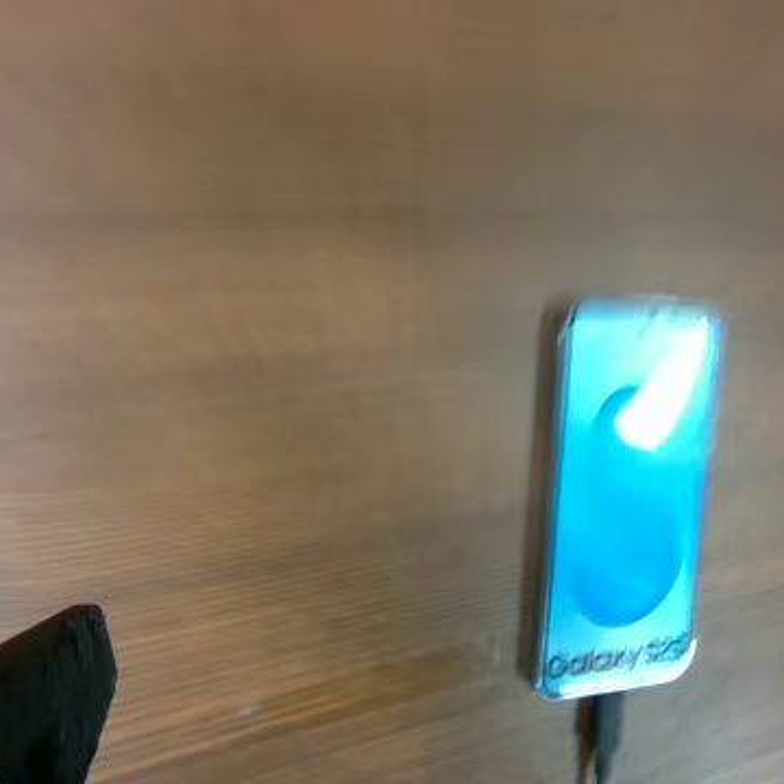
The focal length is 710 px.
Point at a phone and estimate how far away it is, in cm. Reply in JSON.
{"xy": [637, 345], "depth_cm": 26.3}
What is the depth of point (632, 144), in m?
0.265
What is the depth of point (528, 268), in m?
0.250
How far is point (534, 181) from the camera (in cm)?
24.8
